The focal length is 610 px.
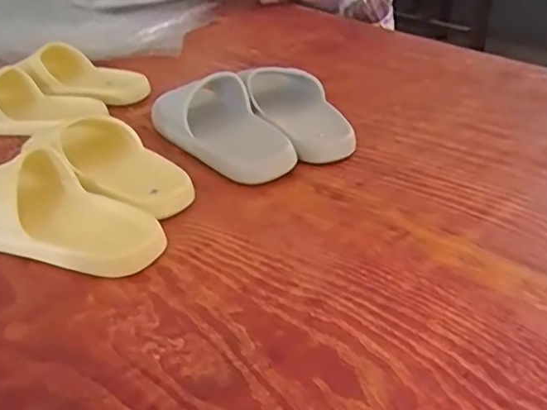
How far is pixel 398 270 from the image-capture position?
54.0cm

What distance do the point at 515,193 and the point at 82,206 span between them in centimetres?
44.4

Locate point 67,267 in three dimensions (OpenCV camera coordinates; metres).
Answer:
(-0.187, 0.057, 0.546)

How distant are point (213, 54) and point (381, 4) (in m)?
0.61

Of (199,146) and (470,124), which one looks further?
(470,124)

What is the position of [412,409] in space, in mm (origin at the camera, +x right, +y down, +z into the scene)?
(92, 136, 410)

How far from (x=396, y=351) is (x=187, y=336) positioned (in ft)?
0.53

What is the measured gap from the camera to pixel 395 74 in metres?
0.95

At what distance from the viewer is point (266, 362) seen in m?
0.45

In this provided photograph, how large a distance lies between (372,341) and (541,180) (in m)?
0.32

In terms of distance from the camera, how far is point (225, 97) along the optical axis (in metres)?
0.84

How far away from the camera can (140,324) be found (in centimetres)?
48.8

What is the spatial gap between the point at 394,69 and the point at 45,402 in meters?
0.74

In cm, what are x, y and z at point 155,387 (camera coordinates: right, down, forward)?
(-8.4, 13.0, 43.3)

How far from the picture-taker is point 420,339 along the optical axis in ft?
1.53

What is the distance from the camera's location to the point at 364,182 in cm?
67.6

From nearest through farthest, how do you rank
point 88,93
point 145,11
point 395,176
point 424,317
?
1. point 424,317
2. point 395,176
3. point 88,93
4. point 145,11

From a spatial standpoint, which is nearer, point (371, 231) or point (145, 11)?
point (371, 231)

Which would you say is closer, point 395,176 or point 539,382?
point 539,382

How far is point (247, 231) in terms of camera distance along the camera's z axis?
0.60 meters

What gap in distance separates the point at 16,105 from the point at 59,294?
44.6cm

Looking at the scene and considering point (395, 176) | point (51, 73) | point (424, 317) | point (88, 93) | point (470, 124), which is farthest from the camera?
point (51, 73)

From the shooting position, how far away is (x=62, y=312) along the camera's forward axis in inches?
19.77
